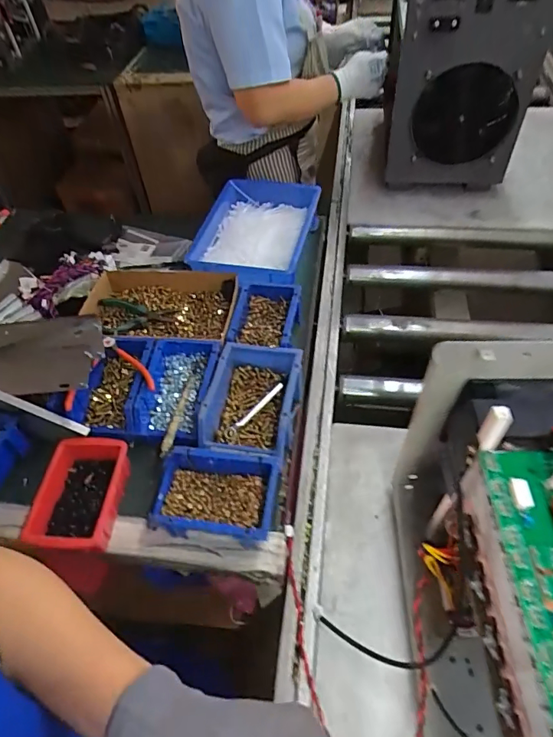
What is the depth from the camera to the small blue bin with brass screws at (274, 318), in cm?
78.9
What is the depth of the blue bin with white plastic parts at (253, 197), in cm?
94.1
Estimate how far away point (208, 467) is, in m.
0.560
